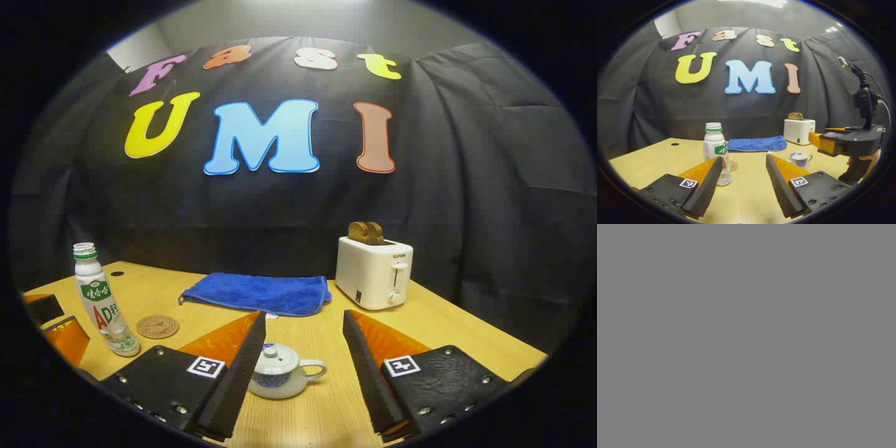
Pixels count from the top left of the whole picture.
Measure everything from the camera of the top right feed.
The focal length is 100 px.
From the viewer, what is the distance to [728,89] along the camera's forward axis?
0.673 metres

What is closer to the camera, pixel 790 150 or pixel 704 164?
pixel 704 164

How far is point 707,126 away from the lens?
0.223 metres

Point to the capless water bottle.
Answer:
(715,146)

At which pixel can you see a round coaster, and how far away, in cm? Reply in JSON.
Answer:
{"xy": [732, 165], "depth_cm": 34.2}

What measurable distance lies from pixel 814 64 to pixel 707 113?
1.235 m

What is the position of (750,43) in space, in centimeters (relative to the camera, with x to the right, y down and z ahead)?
(4.6, -72.8, 71.7)

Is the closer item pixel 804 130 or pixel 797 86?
pixel 804 130

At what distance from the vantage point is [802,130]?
1.756 feet

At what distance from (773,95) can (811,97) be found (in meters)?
0.424

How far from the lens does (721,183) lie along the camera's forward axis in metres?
0.203

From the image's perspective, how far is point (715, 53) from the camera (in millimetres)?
675

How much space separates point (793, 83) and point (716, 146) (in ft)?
2.750

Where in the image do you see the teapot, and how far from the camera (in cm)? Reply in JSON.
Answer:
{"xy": [800, 159], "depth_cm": 24.2}

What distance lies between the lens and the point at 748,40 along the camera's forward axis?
2.353 feet

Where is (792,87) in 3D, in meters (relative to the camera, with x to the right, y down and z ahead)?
(0.400, -0.247, 0.778)

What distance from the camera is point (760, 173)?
28.5 centimetres

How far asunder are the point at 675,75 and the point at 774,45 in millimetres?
980

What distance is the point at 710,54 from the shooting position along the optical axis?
0.670 meters

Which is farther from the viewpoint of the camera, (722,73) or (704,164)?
(722,73)
